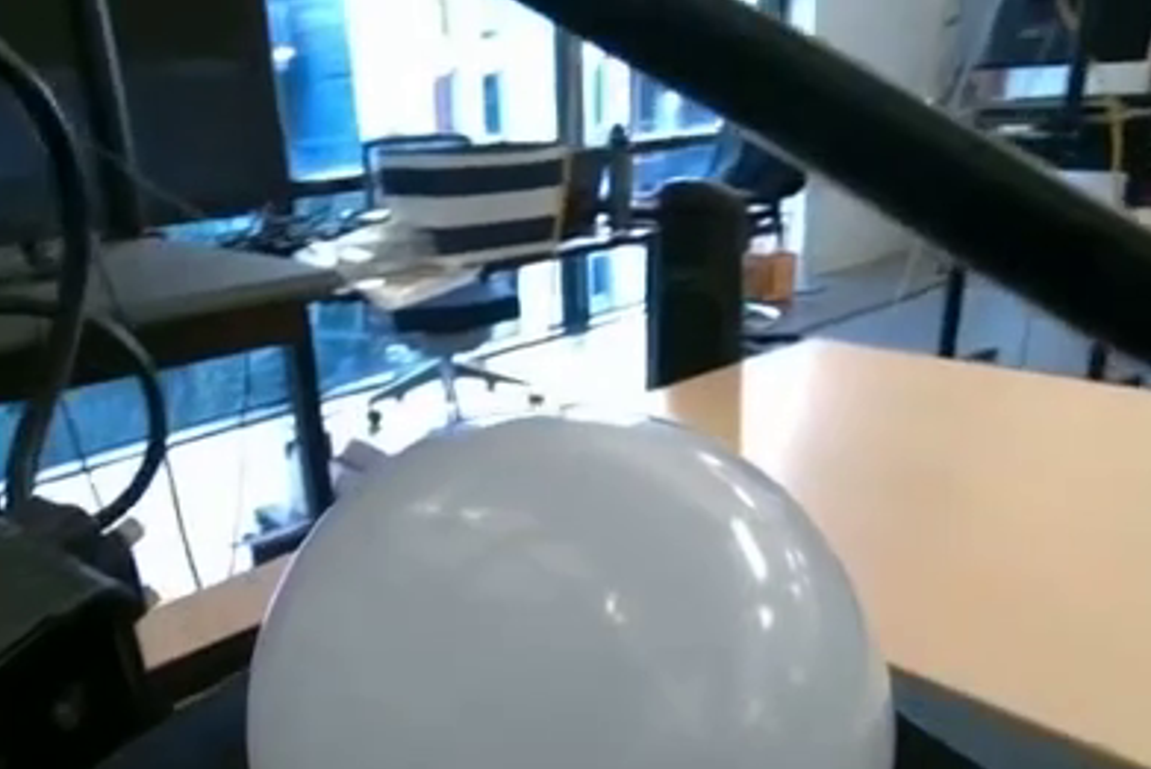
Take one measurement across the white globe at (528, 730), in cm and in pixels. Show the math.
Real size ≈ 5.0 cm
Endpoints: (248, 730), (893, 730)
Size in pixels = 893 - 248 = 645 px
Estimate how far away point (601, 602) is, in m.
0.07
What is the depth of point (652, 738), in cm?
6.5
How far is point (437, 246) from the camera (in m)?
2.23
